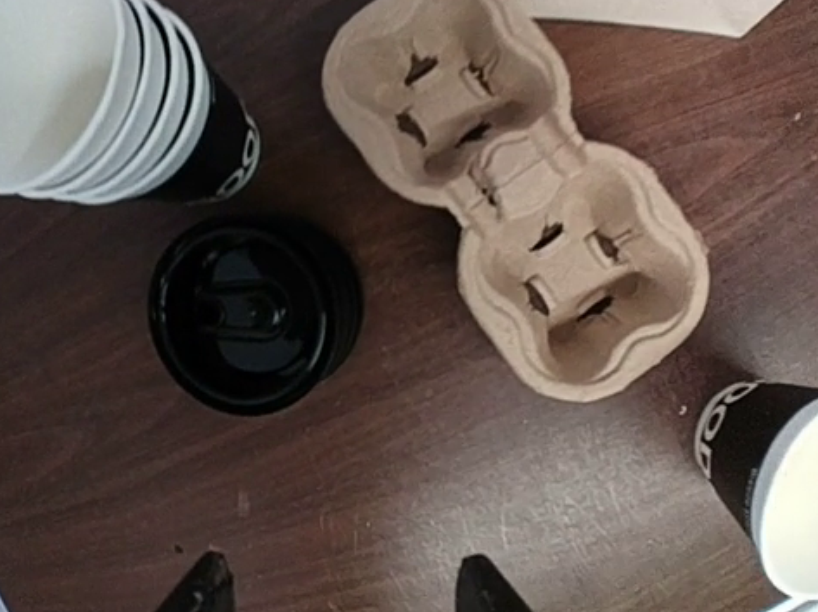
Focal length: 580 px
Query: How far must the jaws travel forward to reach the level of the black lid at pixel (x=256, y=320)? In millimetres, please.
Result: The black lid at pixel (x=256, y=320) is 169 mm ahead.
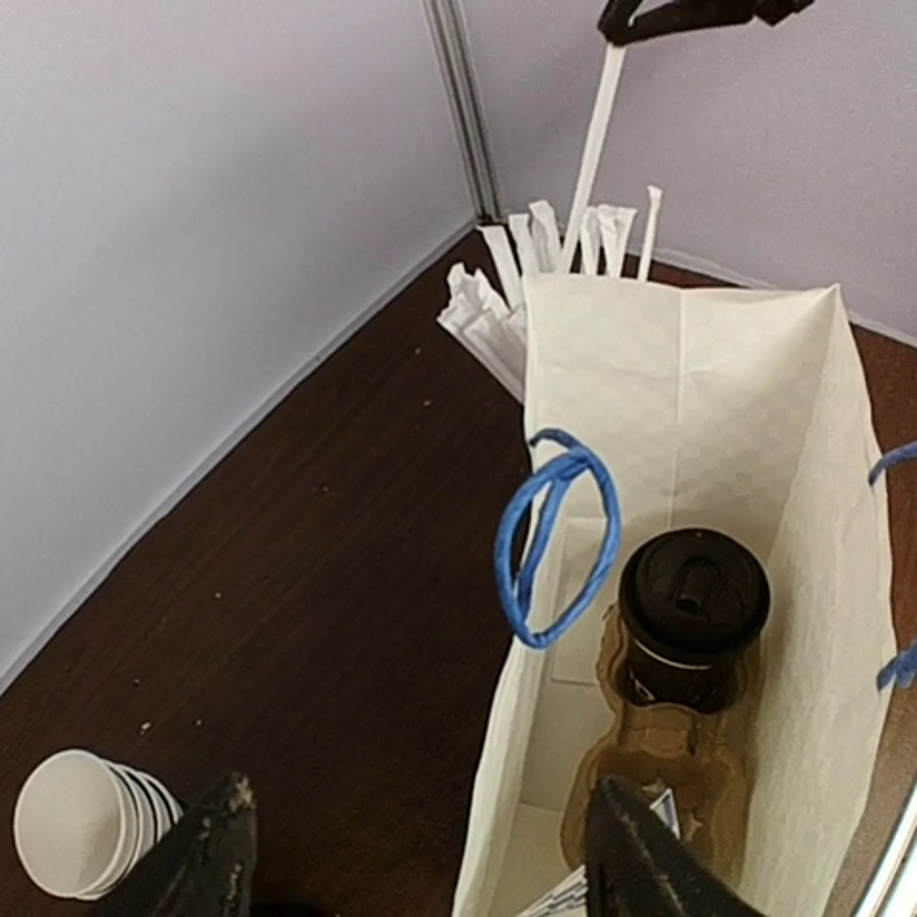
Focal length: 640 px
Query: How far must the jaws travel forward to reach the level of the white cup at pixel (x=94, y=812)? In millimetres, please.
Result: The white cup at pixel (x=94, y=812) is 131 mm ahead.
